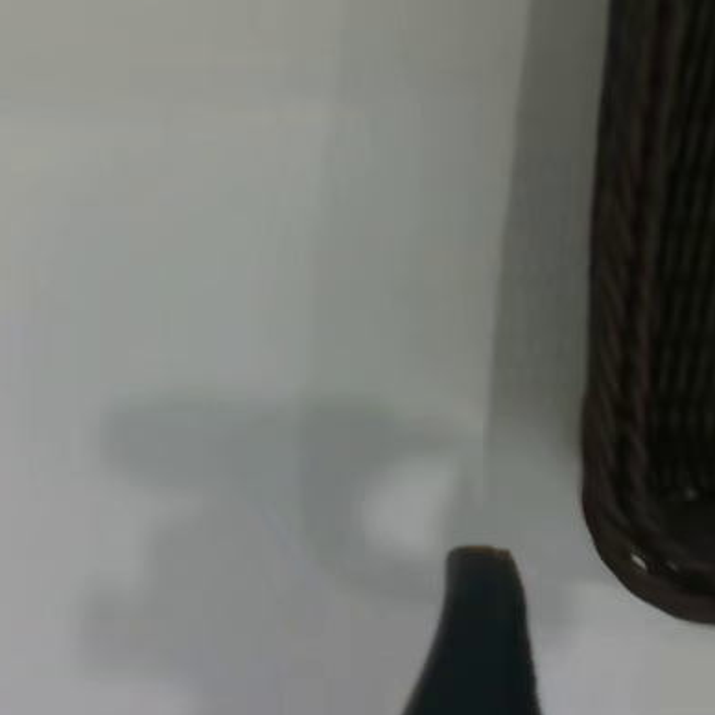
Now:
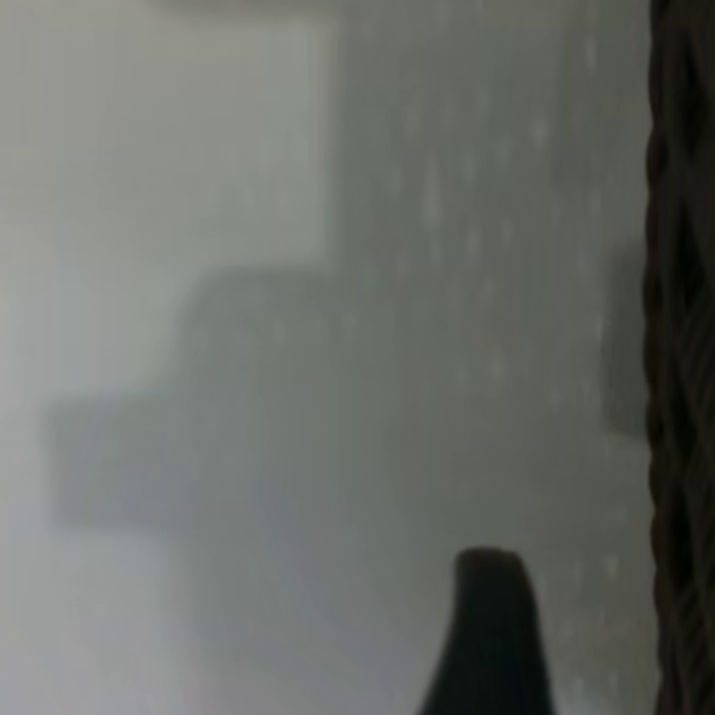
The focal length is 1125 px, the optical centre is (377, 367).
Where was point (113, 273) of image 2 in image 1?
[362, 189]
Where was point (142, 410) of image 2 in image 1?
[362, 250]
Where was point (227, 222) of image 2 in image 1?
[414, 175]
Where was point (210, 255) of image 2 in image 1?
[404, 188]
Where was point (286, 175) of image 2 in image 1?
[442, 161]
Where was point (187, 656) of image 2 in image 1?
[358, 374]
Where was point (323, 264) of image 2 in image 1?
[451, 199]
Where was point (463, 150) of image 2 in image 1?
[516, 162]
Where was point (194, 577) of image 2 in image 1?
[369, 334]
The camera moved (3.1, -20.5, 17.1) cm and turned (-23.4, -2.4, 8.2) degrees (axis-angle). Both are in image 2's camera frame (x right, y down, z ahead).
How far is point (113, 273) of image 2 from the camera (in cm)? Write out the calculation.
In image 1: (362, 189)
Lens distortion: small
Corrected for the turn = (362, 189) rotated by (23.4, 2.4, -8.2) degrees = (345, -344)
Shift in y = -344 - 273 = -617 px
Pixels from centre = -344 - 367 = -711 px
Depth = (focal length × move down - pixels from centre × move ahead) / shift = (1125 × (-20.5) - (-711) × 17.1) / (-617) = (-23062.5 - (-12158.1)) / (-617) = -10904.4 / (-617) = 17.7 cm
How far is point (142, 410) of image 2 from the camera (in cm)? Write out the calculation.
In image 1: (362, 250)
Lens distortion: small
Corrected for the turn = (362, 250) rotated by (23.4, 2.4, -8.2) degrees = (356, -263)
Shift in y = -263 - 410 = -673 px
Pixels from centre = -263 - 367 = -630 px
Depth = (focal length × move down - pixels from centre × move ahead) / shift = (1125 × (-20.5) - (-630) × 17.1) / (-673) = (-23062.5 - (-10773)) / (-673) = -12289.5 / (-673) = 18.3 cm
